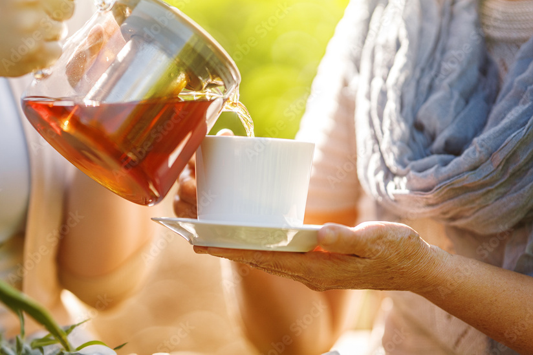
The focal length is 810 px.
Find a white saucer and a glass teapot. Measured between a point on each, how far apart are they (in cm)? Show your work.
White saucer: pixel (243, 235), depth ≈ 58.1 cm
Glass teapot: pixel (133, 93), depth ≈ 54.7 cm
Difference across the image ≈ 12.5 cm
Depth difference = 58.1 − 54.7 = 3.4 cm
Straight-line distance = √(difference across the image² + depth difference²) = √(12.5² + 3.4²) = 13.0 cm
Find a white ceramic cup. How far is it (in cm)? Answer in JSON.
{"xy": [253, 180], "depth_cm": 61.7}
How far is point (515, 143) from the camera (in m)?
0.73
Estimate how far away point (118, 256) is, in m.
0.84
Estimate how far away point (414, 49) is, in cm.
85.5
